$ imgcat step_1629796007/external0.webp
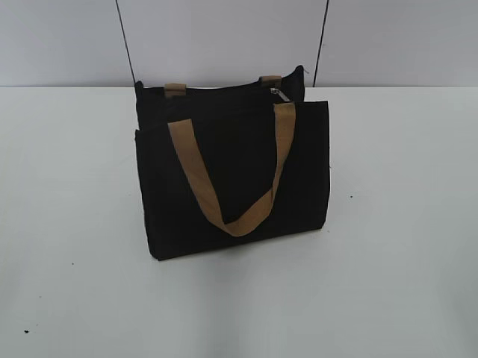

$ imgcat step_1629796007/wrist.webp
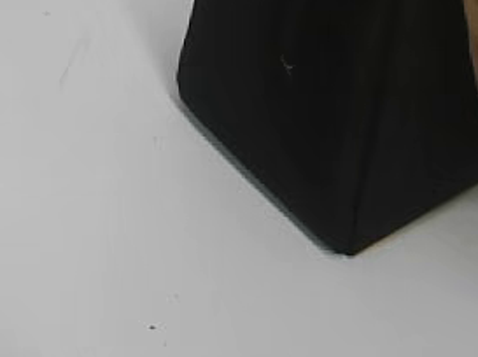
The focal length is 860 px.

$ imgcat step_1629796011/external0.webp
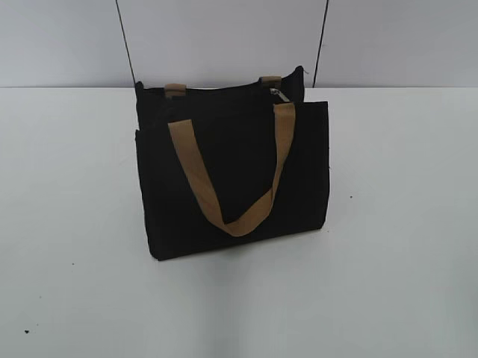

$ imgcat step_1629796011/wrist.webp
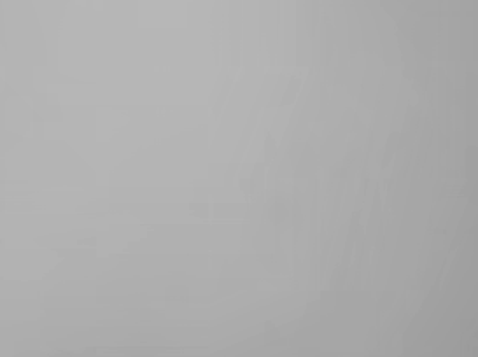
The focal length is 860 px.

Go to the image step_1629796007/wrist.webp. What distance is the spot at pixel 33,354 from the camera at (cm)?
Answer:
Roughly 39.0 cm.
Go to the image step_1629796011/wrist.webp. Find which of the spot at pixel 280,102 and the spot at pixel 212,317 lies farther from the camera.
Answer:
The spot at pixel 280,102 is deeper.
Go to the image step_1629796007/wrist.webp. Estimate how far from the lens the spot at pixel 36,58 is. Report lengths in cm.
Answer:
It's about 53.2 cm away.
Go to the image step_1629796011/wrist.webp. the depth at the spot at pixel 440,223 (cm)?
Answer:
Roughly 47.8 cm from the viewpoint.
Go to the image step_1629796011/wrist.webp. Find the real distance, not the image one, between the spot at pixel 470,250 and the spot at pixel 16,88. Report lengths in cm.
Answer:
Best guess: 28.3 cm.
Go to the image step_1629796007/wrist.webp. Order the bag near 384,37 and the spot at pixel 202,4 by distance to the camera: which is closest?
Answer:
I'd say the bag near 384,37.
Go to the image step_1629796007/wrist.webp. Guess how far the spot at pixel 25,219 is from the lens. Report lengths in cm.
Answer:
I'd say 44.4 cm.
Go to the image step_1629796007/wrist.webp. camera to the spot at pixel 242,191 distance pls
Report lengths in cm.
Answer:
47.3 cm from the camera.
